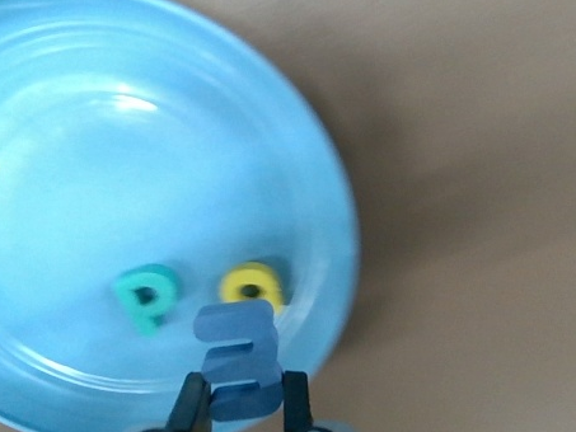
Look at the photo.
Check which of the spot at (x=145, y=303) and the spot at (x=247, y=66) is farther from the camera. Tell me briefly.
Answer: Looks like the spot at (x=145, y=303).
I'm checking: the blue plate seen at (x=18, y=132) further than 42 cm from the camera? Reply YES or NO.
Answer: NO
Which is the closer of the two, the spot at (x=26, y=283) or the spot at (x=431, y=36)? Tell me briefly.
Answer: Looks like the spot at (x=431, y=36).
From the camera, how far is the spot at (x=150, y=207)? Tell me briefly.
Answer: I'd say 20.1 cm.
